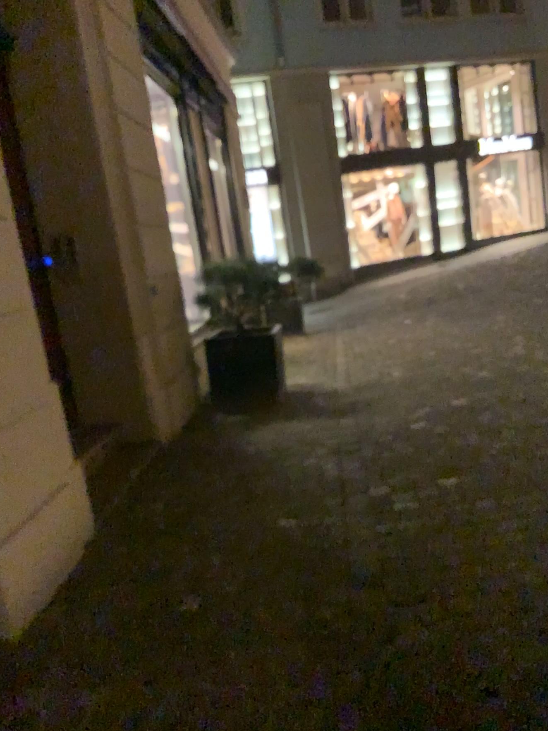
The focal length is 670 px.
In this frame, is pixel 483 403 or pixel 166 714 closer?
pixel 166 714

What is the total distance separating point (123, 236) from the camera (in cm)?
455

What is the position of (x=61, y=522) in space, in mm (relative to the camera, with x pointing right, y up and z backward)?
(-892, -657, -2819)

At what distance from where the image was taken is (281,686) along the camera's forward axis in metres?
1.97

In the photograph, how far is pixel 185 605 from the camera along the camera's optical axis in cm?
245

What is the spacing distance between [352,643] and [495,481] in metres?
1.29

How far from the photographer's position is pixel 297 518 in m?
3.09

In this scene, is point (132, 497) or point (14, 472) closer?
point (14, 472)

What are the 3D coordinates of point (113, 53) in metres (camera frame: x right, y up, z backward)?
(-1.07, 2.09, -4.49)

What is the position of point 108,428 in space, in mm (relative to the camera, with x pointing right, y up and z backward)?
(-1134, -433, -4582)

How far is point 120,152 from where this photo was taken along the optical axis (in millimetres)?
4574

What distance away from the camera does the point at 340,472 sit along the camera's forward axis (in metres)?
3.61

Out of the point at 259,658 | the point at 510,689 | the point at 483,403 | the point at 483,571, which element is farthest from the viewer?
the point at 483,403

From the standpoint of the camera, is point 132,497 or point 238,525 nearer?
point 238,525

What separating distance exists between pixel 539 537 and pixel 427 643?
2.35 ft

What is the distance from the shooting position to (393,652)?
2057mm

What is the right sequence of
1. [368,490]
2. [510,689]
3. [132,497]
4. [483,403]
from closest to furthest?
[510,689] < [368,490] < [132,497] < [483,403]

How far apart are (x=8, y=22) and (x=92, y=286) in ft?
5.52

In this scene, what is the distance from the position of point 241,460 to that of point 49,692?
2.10 m

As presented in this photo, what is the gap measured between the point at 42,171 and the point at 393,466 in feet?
9.59

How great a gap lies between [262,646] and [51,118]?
3570 millimetres

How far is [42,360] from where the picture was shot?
2.86m

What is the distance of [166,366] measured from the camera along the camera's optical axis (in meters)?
4.92
